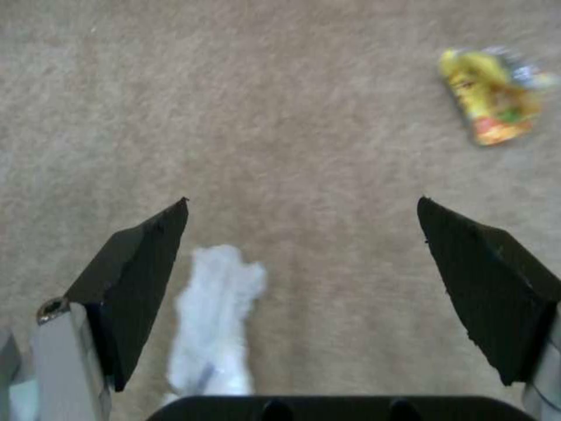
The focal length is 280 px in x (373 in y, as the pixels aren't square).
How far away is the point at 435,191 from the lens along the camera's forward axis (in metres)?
0.355

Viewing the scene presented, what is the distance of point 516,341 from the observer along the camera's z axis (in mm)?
79

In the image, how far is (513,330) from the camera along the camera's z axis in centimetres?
8.0

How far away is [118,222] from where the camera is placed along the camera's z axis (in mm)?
355

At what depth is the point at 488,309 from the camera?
0.088m

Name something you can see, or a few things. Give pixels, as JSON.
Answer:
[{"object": "white tissue", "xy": [216, 316]}, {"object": "yellow wrapper", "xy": [491, 96]}]

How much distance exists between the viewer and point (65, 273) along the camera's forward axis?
0.317m

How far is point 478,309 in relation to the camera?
0.302ft

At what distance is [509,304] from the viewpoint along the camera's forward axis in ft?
0.266
